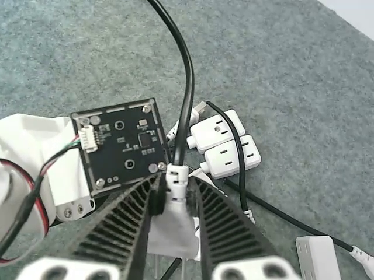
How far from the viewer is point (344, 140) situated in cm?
30.7

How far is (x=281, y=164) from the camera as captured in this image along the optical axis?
29.1 cm

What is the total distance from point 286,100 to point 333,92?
0.062m

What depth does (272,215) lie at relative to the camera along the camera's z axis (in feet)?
0.878

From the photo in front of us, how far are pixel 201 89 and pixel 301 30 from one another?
0.582 ft

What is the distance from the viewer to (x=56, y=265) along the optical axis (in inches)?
2.85

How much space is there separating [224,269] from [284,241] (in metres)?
0.212

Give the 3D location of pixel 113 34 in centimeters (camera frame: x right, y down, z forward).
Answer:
(-9.5, -13.8, 35.4)

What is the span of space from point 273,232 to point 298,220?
29 millimetres

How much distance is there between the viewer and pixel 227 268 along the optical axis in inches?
2.96

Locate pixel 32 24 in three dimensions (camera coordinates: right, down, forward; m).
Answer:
(-0.199, -0.147, 0.347)

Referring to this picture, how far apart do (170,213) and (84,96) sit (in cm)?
22.4

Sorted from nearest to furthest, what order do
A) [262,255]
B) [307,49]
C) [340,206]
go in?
[262,255]
[340,206]
[307,49]

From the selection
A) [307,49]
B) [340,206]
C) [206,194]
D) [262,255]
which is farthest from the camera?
[307,49]

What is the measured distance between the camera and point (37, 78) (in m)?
0.308

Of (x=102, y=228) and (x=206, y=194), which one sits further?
(x=206, y=194)

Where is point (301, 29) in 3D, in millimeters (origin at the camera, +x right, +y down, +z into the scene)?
(166, -153, 377)

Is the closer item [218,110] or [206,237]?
[206,237]

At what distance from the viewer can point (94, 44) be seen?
0.342 metres

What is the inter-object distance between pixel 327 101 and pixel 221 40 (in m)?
0.159

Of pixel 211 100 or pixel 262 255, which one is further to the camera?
pixel 211 100

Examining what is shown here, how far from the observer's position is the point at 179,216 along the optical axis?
12.7cm

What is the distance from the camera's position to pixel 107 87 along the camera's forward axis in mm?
313
